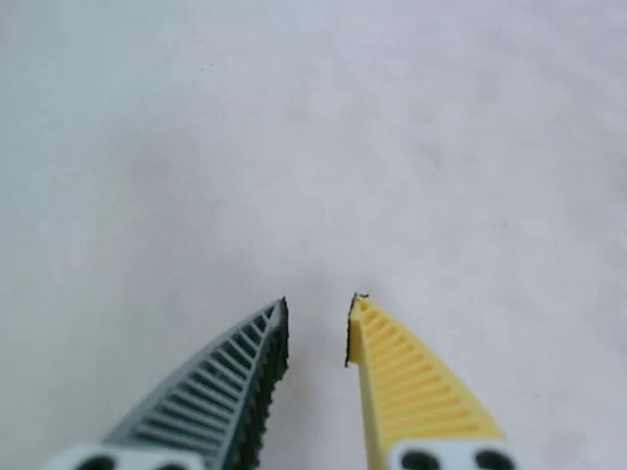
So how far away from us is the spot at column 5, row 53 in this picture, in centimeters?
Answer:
25.6 centimeters
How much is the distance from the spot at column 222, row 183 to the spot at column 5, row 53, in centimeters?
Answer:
17.4 centimeters
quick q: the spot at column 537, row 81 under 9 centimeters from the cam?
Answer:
no
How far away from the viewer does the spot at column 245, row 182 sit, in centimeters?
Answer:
19.2 centimeters
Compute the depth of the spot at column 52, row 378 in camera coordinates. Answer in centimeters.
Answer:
18.9 centimeters
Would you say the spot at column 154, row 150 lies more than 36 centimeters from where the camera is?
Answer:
no
